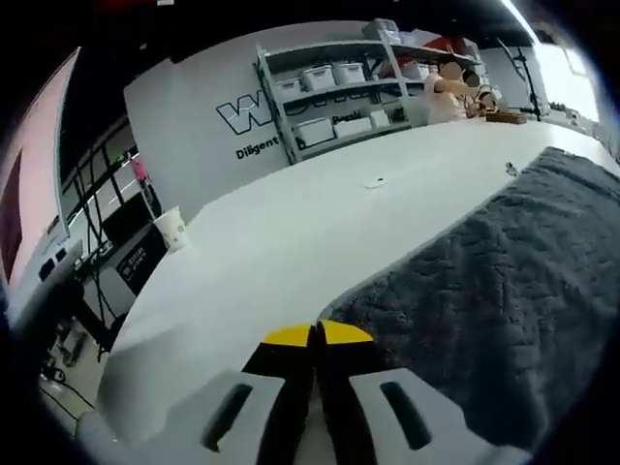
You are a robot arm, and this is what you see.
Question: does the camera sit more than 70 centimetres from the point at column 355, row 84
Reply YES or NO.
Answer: YES

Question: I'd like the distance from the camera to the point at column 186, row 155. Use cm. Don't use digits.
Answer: one hundred ninety-nine centimetres

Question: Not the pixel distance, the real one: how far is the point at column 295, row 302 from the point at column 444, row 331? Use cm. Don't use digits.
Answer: eleven centimetres

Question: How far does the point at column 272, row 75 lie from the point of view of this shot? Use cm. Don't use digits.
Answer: one hundred ninety-four centimetres

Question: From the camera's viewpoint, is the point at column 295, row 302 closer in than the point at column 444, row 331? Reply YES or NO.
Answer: NO

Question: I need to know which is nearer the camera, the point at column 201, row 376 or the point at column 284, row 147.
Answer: the point at column 201, row 376

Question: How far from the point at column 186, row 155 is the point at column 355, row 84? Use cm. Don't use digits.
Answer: two hundred eight centimetres

